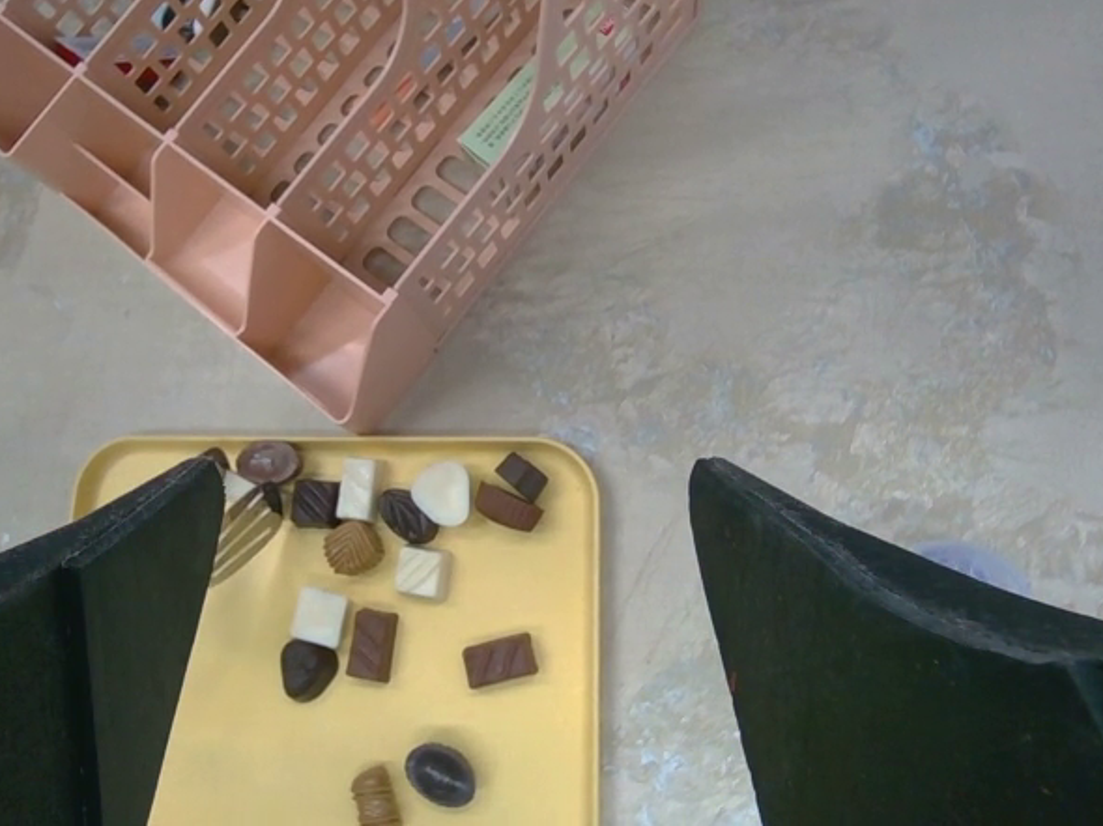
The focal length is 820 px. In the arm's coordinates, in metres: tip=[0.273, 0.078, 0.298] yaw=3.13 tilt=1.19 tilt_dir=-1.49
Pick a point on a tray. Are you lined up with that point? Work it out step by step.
Tray: pixel (554, 752)
Going straight down, the gripper lands at: (579, 571)
Error right in the image ≈ -0.015 m
Error up in the image ≈ -0.087 m
Image right, in the arm's axes = (cos(yaw), sin(yaw)) = (cos(3.13), sin(3.13)) = (-1.000, 0.012)
Image up, in the arm's axes = (-sin(yaw), cos(yaw)) = (-0.012, -1.000)
Move = error right × image right + error up × image up = -0.015 × (-1.000, 0.012) + (-0.087) × (-0.012, -1.000) = (0.016, 0.087) m
Target = tip + move = (0.273, 0.078) + (0.016, 0.087) = (0.289, 0.165) m
Length of the move = √(0.016² + 0.087²) = 0.088 m
Lined up (within 0.02 m)? 0.088 ≥ 0.02, so no
